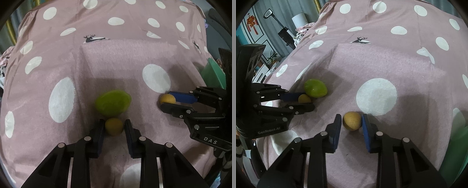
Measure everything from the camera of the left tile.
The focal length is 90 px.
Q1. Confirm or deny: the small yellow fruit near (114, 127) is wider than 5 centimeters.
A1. nope

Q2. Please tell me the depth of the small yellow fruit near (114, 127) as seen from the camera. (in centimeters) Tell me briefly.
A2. Approximately 10.3 centimeters.

